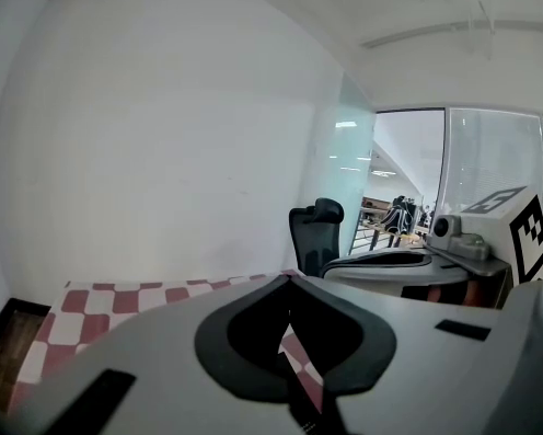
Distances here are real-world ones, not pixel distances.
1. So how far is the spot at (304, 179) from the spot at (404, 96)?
approx. 5.6 ft
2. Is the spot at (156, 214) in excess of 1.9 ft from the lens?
yes
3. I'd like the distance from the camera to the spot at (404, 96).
approx. 4.2 ft
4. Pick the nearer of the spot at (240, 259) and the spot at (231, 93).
the spot at (231, 93)
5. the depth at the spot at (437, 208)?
approx. 4.1 ft
